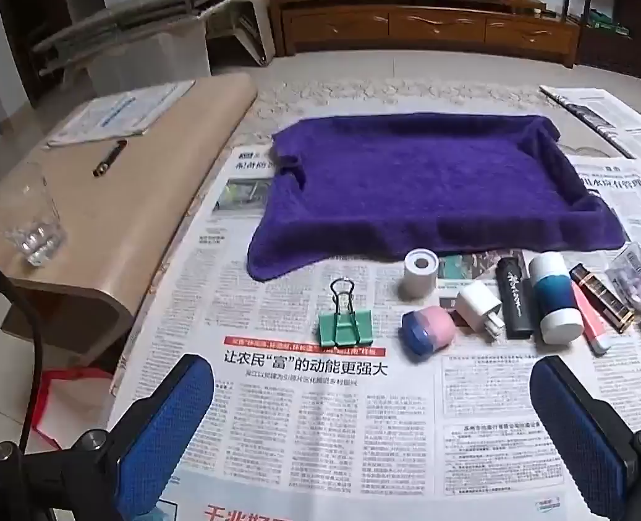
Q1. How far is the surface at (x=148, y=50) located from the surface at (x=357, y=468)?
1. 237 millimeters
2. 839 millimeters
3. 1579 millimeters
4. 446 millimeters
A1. 3

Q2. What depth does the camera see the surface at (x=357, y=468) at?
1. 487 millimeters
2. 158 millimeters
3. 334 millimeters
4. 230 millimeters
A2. 4

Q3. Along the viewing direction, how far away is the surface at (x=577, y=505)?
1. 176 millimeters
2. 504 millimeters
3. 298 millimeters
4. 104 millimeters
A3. 1

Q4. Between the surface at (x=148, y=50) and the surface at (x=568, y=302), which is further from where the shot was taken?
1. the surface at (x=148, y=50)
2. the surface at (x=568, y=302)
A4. 1

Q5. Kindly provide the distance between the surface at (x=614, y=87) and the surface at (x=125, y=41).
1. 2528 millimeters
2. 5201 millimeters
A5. 1

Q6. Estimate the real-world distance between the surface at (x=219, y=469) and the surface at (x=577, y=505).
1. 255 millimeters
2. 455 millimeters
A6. 1

